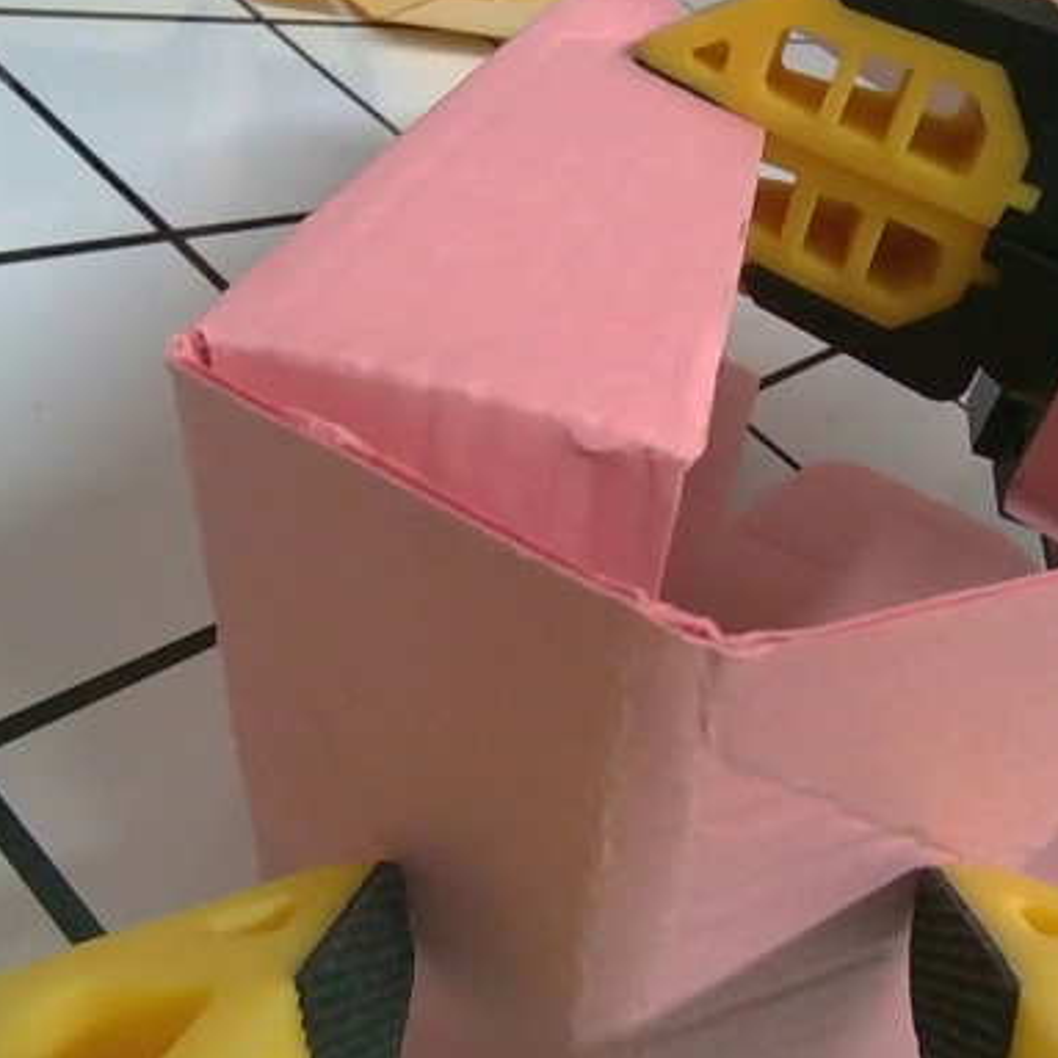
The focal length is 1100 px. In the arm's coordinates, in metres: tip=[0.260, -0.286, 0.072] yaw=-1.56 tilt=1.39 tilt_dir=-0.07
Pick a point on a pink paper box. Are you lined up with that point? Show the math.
Pink paper box: pixel (658, 744)
Going straight down, the gripper lands at: (660, 915)
Offset right in the image ≈ -0.013 m
Offset up in the image ≈ -0.008 m (measured in the arm's xy plane; from this camera angle, the point appears above the landing spot)
Image right, in the arm's axes = (cos(yaw), sin(yaw)) = (cos(-1.56), sin(-1.56)) = (0.011, -1.000)
Image up, in the arm's axes = (-sin(yaw), cos(yaw)) = (1.000, 0.011)
Move = offset right × image right + offset up × image up = -0.013 × (0.011, -1.000) + (-0.008) × (1.000, 0.011) = (-0.008, 0.013) m
New position = tip + move = (0.260, -0.286) + (-0.008, 0.013) = (0.252, -0.273) m
Length of the move = √((-0.008)² + 0.013²) = 0.015 m
Lined up (within 0.02 m)? 0.015 < 0.02, so yes
